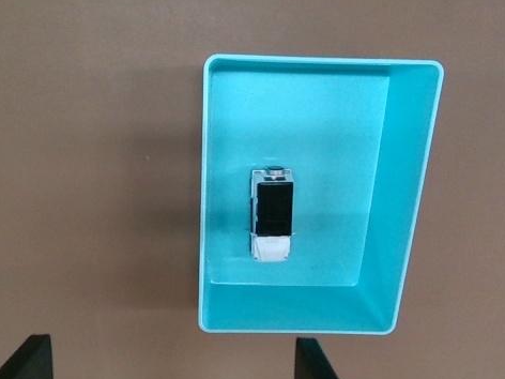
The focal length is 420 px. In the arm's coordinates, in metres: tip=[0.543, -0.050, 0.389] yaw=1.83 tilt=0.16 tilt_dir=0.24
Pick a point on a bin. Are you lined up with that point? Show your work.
Bin: at (401, 197)
Where the gripper would land: (194, 161)
Offset right in the picture: about 0.241 m
Offset up in the picture: about -0.031 m
Picture right, in the arm's axes = (cos(yaw), sin(yaw)) = (cos(1.83), sin(1.83)) = (-0.256, 0.967)
Picture up, in the arm's axes = (-sin(yaw), cos(yaw)) = (-0.967, -0.256)
Move = offset right * picture right + offset up * picture up = 0.241 * (-0.256, 0.967) + (-0.031) * (-0.967, -0.256) = (-0.032, 0.241) m
New position = tip + move = (0.543, -0.050) + (-0.032, 0.241) = (0.511, 0.191) m
Length of the move = sqrt((-0.032)^2 + 0.241^2) = 0.243 m
Lined up (within 0.02 m)? 0.243 >= 0.02, so no
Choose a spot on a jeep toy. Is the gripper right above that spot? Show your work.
Jeep toy: at (271, 217)
Where the gripper would land: (194, 161)
Offset right in the picture: about 0.094 m
Offset up in the picture: about -0.062 m
Picture right, in the arm's axes = (cos(yaw), sin(yaw)) = (cos(1.83), sin(1.83)) = (-0.256, 0.967)
Picture up, in the arm's axes = (-sin(yaw), cos(yaw)) = (-0.967, -0.256)
Move = offset right * picture right + offset up * picture up = 0.094 * (-0.256, 0.967) + (-0.062) * (-0.967, -0.256) = (0.036, 0.107) m
New position = tip + move = (0.543, -0.050) + (0.036, 0.107) = (0.579, 0.057) m
Length of the move = sqrt(0.036^2 + 0.107^2) = 0.113 m
Lined up (within 0.02 m)? 0.113 >= 0.02, so no
